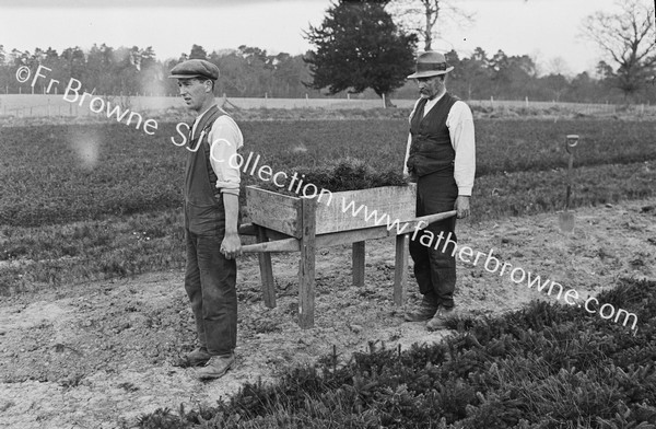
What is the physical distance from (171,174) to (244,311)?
7.55 m

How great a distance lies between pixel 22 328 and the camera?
5.00 m

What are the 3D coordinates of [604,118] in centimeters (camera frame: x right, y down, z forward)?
(1540, -534, 3575)

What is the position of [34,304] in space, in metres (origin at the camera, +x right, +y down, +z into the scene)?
(-2.53, 0.78, 5.52)

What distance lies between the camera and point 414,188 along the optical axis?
5230mm

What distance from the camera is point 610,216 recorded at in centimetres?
925

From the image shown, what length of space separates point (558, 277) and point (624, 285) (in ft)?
3.00

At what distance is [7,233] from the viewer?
8297mm

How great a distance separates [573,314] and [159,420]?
10.7ft

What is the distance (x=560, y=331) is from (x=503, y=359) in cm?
53

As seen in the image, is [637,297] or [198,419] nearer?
[198,419]

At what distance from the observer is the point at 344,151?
16.8m

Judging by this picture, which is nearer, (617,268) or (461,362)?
(461,362)

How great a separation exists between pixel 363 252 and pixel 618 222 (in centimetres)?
459

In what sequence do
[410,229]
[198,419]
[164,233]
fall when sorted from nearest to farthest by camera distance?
1. [198,419]
2. [410,229]
3. [164,233]

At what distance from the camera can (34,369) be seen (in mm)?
4332

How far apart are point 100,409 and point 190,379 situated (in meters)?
0.62

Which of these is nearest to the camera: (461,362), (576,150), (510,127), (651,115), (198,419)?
(198,419)

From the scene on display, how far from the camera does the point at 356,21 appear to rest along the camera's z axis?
47.5 metres

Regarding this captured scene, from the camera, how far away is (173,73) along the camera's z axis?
4.01 m

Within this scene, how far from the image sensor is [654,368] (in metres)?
3.99

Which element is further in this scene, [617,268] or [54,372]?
[617,268]

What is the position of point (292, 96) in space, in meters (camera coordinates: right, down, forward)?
(-3.06, -10.12, 55.16)
